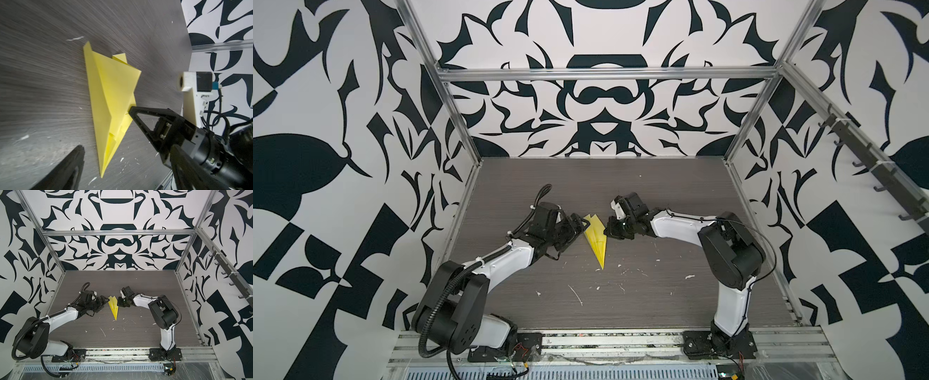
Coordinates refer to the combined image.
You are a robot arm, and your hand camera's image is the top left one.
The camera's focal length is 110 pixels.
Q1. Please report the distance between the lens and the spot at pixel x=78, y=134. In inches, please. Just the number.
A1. 6.1

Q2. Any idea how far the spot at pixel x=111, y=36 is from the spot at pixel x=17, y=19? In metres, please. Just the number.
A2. 0.113

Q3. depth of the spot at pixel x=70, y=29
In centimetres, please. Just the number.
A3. 12.4

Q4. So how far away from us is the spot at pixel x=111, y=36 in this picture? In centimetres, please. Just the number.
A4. 17.3

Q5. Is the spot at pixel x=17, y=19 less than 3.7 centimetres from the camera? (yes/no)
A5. no

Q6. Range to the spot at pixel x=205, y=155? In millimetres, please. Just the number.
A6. 168

